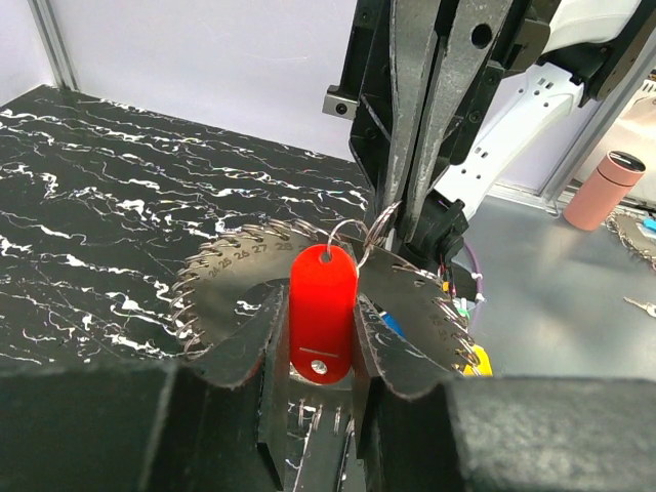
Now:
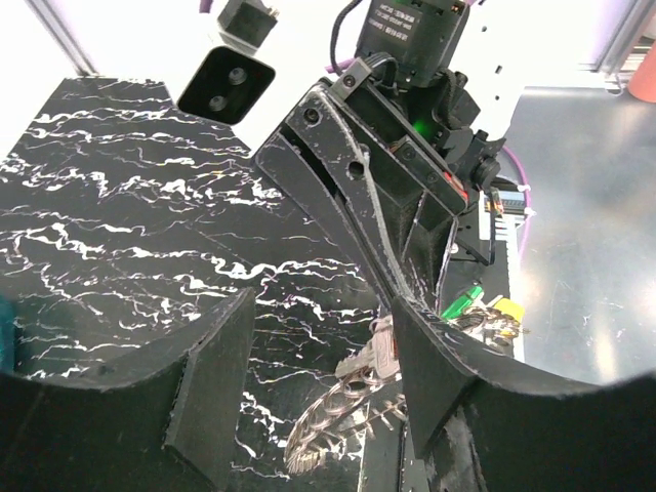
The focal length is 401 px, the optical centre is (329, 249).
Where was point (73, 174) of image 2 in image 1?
[20, 170]
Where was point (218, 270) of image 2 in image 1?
[160, 295]
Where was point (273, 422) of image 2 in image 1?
hidden
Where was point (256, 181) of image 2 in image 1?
[221, 219]
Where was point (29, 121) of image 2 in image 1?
out of view
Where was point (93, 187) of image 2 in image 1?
[40, 186]
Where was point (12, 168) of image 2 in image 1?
out of view
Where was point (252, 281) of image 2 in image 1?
[194, 313]
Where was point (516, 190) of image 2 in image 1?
[469, 277]
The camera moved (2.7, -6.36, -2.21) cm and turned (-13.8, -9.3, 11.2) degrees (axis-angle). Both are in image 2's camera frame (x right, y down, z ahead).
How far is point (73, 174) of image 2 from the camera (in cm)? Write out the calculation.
Same point in image 1: (20, 170)
Lens distortion: small
With the camera's turn undone = (20, 170) rotated by (13.8, 9.3, -11.2) degrees = (81, 132)
Disparity in y = 132 − 174 = -42 px
Pixels from centre = 132 − 249 = -117 px
Depth = (focal length × move down − pixels from centre × move ahead) ÷ disparity = (401 × (-6.36) − (-117) × (-2.21)) ÷ (-42) = (-2550.36 − 258.57) ÷ (-42) = -2808.93 ÷ (-42) = 66.9 cm
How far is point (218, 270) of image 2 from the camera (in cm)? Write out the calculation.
Same point in image 1: (160, 295)
Lens distortion: small
With the camera's turn undone = (160, 295) rotated by (13.8, 9.3, -11.2) degrees = (235, 223)
Disparity in y = 223 − 270 = -47 px
Pixels from centre = 223 − 249 = -26 px
Depth = (focal length × move down − pixels from centre × move ahead) ÷ disparity = (401 × (-6.36) − (-26) × (-2.21)) ÷ (-47) = (-2550.36 − 57.46) ÷ (-47) = -2607.82 ÷ (-47) = 55.5 cm
